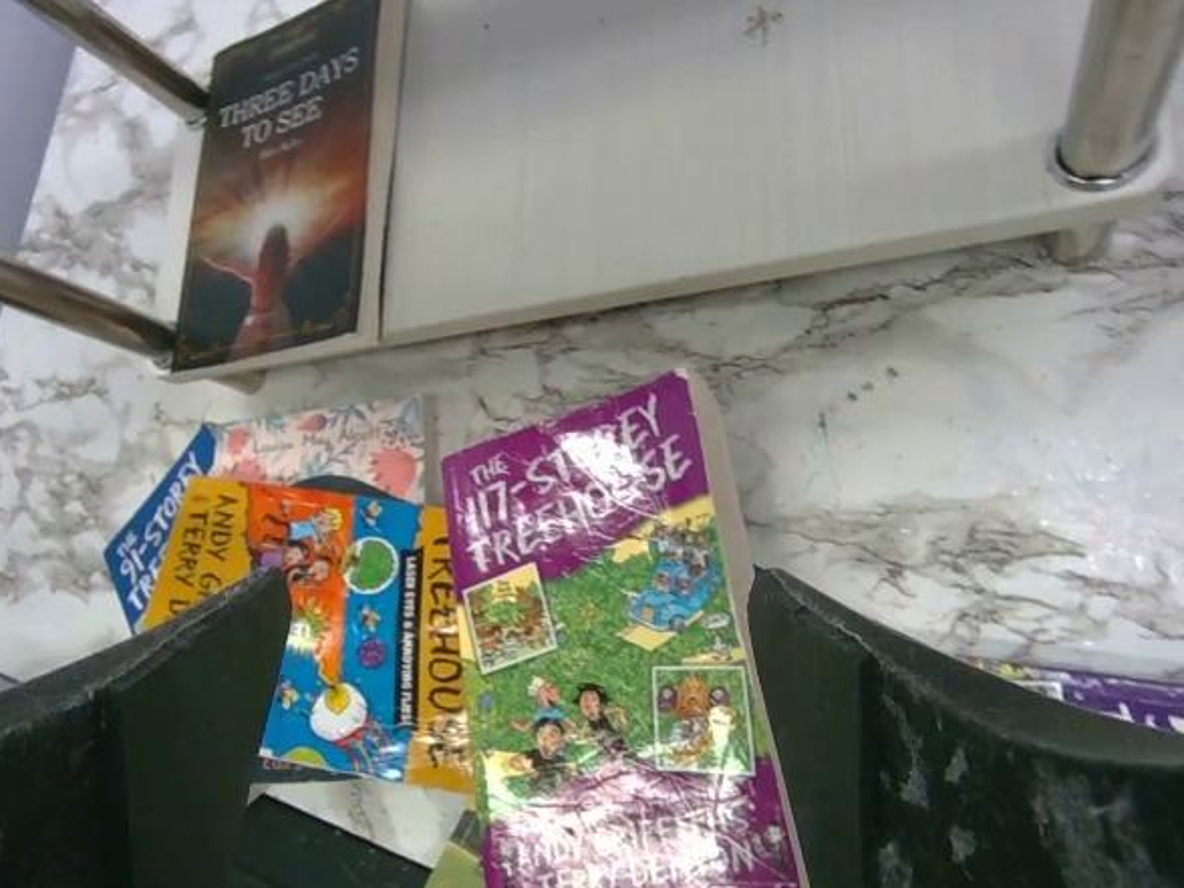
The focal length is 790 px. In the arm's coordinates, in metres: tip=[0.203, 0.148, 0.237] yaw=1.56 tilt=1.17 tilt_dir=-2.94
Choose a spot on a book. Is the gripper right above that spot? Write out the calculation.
Book: at (627, 778)
Going straight down, the gripper lands at: (732, 635)
Gap right in the picture: about -0.045 m
Gap up in the picture: about -0.051 m
Picture right, in the arm's axes = (cos(yaw), sin(yaw)) = (cos(1.56), sin(1.56)) = (0.011, 1.000)
Picture up, in the arm's axes = (-sin(yaw), cos(yaw)) = (-1.000, 0.011)
Move = gap right * picture right + gap up * picture up = -0.045 * (0.011, 1.000) + (-0.051) * (-1.000, 0.011) = (0.051, -0.046) m
Target = tip + move = (0.203, 0.148) + (0.051, -0.046) = (0.254, 0.102) m
Length of the move = sqrt(0.051^2 + (-0.046)^2) = 0.069 m
Lined up (within 0.02 m)? 0.069 >= 0.02, so no
